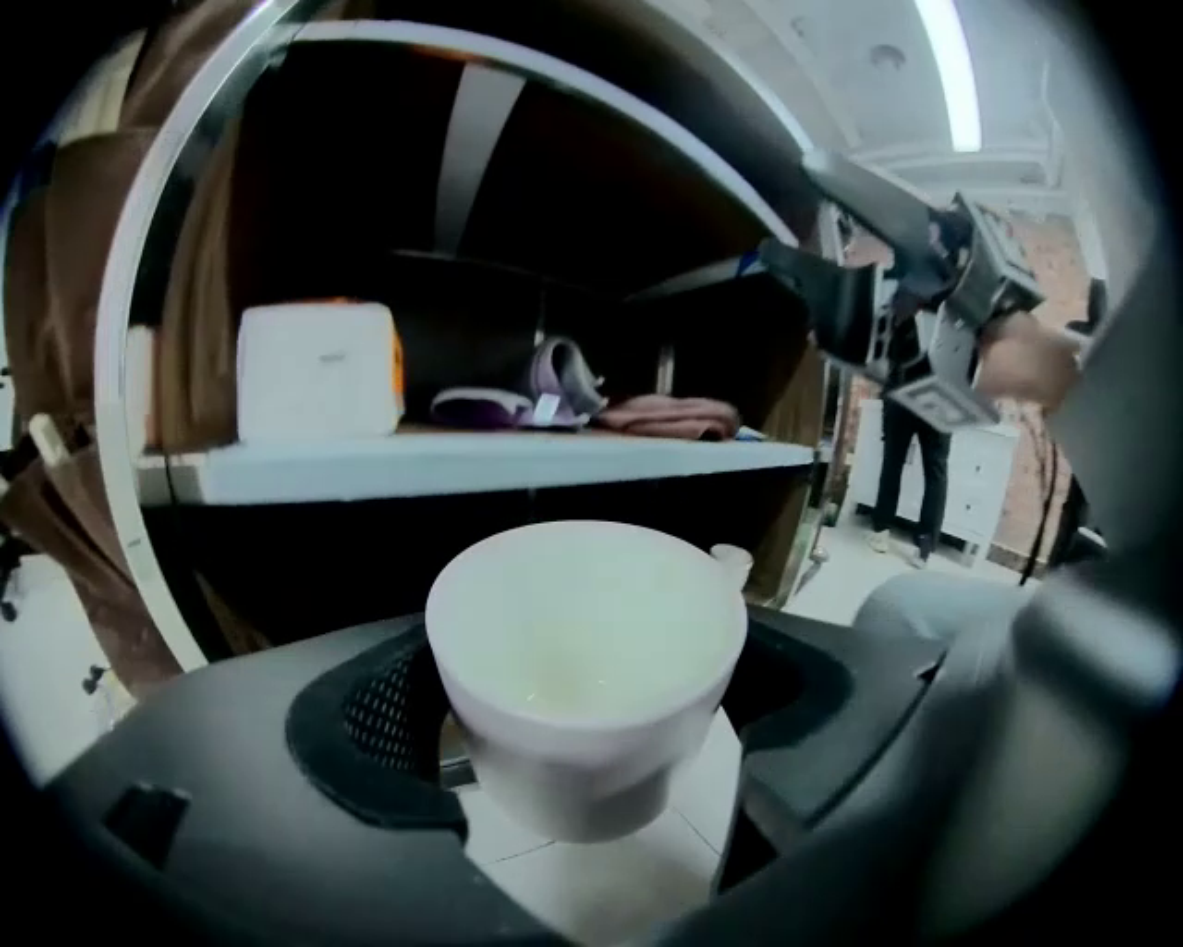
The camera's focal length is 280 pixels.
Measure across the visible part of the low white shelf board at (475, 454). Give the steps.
Actual span ≈ 3.1 cm
Edge pixels: (474, 434), (477, 491)
Span in the image = √((477 − 474)² + (491 − 434)²) = 57 px
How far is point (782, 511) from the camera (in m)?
0.470
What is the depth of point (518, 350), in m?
0.533
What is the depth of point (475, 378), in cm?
50.7
